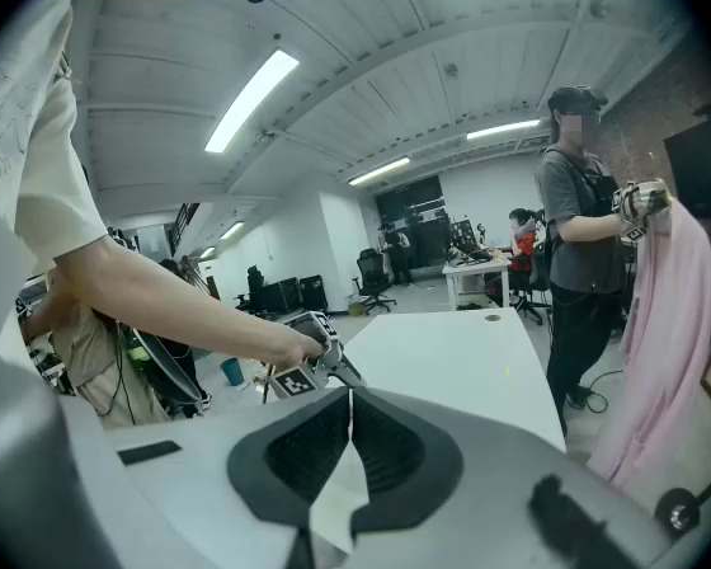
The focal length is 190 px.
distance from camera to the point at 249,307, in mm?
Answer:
4068
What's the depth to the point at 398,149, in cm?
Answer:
317.8
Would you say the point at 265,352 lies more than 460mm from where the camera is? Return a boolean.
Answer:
False
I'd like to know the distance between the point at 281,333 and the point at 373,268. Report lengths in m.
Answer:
3.582
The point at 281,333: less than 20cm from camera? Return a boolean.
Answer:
False
